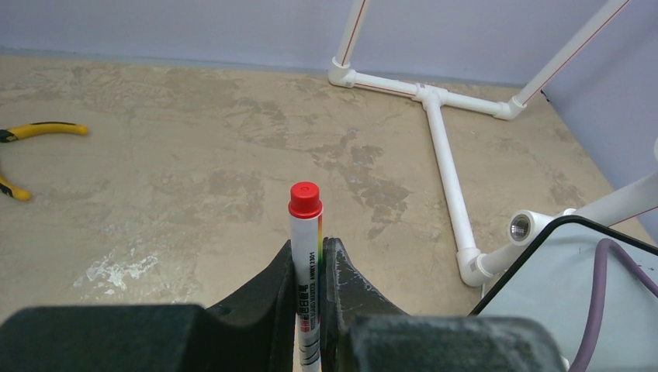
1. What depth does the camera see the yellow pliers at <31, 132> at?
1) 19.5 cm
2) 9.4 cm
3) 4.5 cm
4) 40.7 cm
4
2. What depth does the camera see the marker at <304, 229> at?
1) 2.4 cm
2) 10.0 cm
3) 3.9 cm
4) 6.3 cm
2
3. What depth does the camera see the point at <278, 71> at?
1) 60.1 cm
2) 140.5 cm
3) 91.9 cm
1
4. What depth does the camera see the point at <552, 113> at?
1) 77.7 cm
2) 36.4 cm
1
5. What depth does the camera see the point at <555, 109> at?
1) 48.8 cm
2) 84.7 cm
2
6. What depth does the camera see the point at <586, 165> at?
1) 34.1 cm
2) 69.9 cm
2
